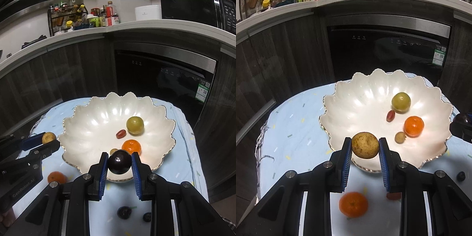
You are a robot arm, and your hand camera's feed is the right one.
Looking through the camera, the red grape located at <390, 115> is about twenty-nine centimetres away.
The green fruit located at <400, 101> is roughly five centimetres across.
In terms of distance to the camera, between the white scalloped bowl located at <362, 101> and the green fruit located at <400, 101> the larger belongs to the white scalloped bowl.
The depth of the small brown fruit located at <400, 137> is twenty-four centimetres.
